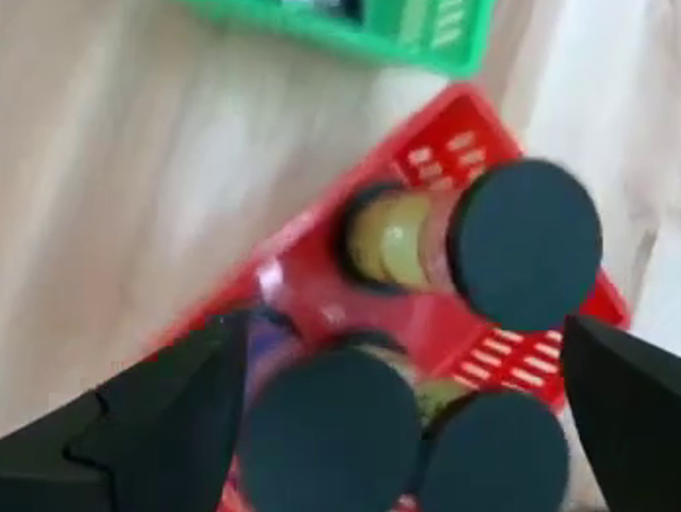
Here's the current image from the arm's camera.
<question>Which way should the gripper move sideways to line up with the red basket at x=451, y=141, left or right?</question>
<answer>Right.</answer>
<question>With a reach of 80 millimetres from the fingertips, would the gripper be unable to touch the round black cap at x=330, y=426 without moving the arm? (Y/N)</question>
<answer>N.</answer>
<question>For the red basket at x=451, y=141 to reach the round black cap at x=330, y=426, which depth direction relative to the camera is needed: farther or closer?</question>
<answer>Closer.</answer>
